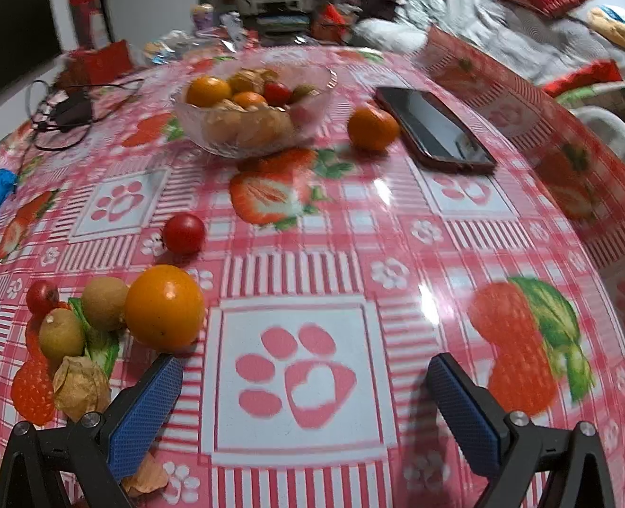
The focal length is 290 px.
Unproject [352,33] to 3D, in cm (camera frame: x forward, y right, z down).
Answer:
(185.0, 33.7, -179.4)

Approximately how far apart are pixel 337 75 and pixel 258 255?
331 mm

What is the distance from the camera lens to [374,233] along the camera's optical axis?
15.9 cm

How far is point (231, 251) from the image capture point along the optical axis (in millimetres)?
147

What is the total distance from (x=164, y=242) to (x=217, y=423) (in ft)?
0.302

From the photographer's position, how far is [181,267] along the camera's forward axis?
14.0cm

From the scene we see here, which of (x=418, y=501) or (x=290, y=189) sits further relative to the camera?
(x=290, y=189)

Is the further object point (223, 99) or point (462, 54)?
point (462, 54)

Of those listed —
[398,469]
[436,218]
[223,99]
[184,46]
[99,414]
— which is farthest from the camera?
[184,46]

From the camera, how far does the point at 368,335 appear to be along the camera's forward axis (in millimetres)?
121

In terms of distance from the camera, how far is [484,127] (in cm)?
27.5

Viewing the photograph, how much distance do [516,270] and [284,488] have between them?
17.0 cm

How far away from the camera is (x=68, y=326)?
0.094m

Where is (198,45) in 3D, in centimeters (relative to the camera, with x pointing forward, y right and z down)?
(64.5, -32.3, -62.0)

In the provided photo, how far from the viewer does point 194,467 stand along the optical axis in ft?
0.266

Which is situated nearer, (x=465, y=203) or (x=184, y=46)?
(x=465, y=203)

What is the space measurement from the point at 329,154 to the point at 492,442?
0.660ft

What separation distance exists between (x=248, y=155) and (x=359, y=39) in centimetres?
227.6

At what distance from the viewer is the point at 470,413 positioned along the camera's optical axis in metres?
0.069

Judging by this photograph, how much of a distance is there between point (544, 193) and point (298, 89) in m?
0.239

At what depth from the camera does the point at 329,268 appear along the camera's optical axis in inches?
5.61

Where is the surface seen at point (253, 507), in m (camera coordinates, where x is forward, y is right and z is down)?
(0.073, -0.021, 0.091)

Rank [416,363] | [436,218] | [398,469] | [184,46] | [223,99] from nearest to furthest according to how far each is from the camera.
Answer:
[398,469]
[416,363]
[436,218]
[223,99]
[184,46]
